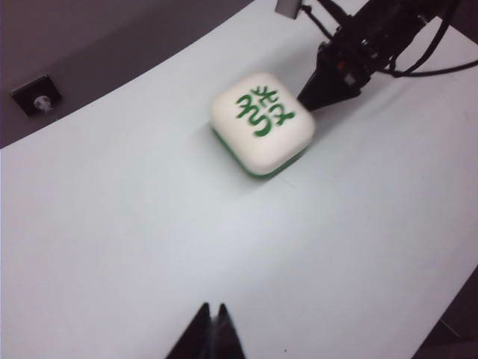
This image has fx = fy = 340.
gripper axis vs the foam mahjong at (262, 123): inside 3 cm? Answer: no
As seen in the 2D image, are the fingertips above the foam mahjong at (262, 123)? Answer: No.
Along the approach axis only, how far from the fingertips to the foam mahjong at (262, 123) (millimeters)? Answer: Estimated 268 mm.
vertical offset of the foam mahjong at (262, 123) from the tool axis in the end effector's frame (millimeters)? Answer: It's 38 mm down.
